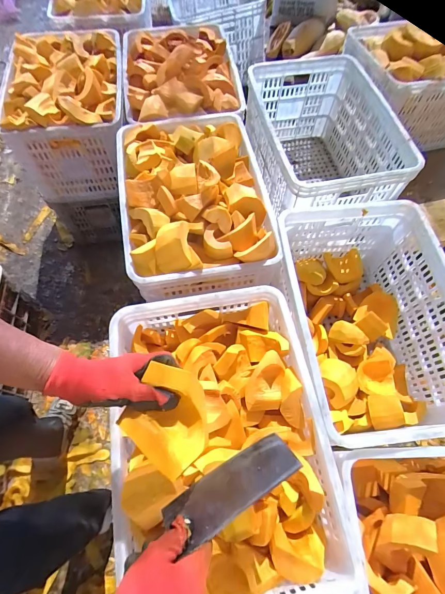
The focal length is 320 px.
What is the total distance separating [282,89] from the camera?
101.2 centimetres

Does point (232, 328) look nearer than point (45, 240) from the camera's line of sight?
Yes

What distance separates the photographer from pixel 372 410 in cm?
73.2

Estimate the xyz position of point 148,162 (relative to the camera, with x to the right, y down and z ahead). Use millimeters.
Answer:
(-184, -334, 782)

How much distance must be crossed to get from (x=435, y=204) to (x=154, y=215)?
914 mm

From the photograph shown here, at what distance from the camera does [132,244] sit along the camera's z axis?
70.9 cm

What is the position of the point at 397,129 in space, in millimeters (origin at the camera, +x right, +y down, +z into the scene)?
(443, -425, 799)

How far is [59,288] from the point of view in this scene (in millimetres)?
1232

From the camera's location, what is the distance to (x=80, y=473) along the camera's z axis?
96.3 centimetres

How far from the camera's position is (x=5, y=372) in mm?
333

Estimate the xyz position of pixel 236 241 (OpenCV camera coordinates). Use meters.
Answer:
(0.031, -0.125, 0.709)

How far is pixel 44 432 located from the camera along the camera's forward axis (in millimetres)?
808

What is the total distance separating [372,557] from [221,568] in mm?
289

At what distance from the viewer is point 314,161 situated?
3.722ft

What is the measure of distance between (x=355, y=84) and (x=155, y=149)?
2.075 ft

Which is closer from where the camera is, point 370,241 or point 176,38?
point 370,241

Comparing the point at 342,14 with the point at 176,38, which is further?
the point at 342,14

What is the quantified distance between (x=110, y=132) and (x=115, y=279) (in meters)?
0.544

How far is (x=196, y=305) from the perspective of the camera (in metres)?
0.636

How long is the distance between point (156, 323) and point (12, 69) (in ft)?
3.108

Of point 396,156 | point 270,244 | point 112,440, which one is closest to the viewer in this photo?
point 112,440

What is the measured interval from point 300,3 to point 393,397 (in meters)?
1.575

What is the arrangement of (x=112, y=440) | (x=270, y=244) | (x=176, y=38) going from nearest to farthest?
(x=112, y=440), (x=270, y=244), (x=176, y=38)
